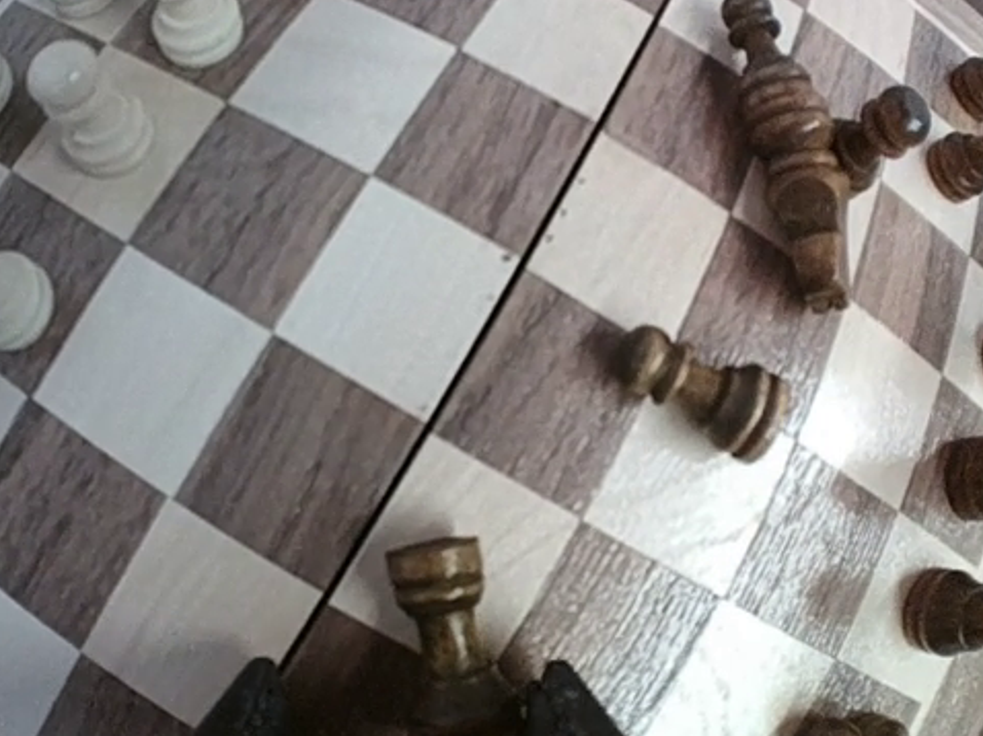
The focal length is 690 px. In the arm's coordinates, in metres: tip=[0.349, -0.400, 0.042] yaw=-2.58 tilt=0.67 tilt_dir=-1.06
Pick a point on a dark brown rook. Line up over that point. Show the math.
Dark brown rook: pixel (469, 710)
Spot straight below the gripper: (411, 693)
Gap right in the picture ≈ 0.008 m
Gap up in the picture ≈ -0.001 m
Picture right, in the arm's axes = (cos(yaw), sin(yaw)) = (cos(-2.58), sin(-2.58)) = (-0.846, -0.533)
Picture up, in the arm's axes = (-sin(yaw), cos(yaw)) = (0.533, -0.846)
Move = gap right * picture right + gap up * picture up = 0.008 * (-0.846, -0.533) + (-0.001) * (0.533, -0.846) = (-0.007, -0.003) m
Goal = tip + move = (0.349, -0.400) + (-0.007, -0.003) = (0.342, -0.403) m
Distance to move = sqrt((-0.007)^2 + (-0.003)^2) = 0.008 m
Already lined up (within 0.02 m)? 0.008 < 0.02, so yes
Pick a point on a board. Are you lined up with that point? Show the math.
Board: pixel (459, 165)
Spot straight below the gripper: (411, 693)
Gap right in the picture ≈ 0.007 m
Gap up in the picture ≈ 0.084 m
Picture right, in the arm's axes = (cos(yaw), sin(yaw)) = (cos(-2.58), sin(-2.58)) = (-0.846, -0.533)
Picture up, in the arm's axes = (-sin(yaw), cos(yaw)) = (0.533, -0.846)
Move = gap right * picture right + gap up * picture up = 0.007 * (-0.846, -0.533) + 0.084 * (0.533, -0.846) = (0.039, -0.075) m
Goal = tip + move = (0.349, -0.400) + (0.039, -0.075) = (0.388, -0.475) m
Distance to move = sqrt(0.039^2 + (-0.075)^2) = 0.085 m
Lined up (within 0.02 m)? 0.085 >= 0.02, so no
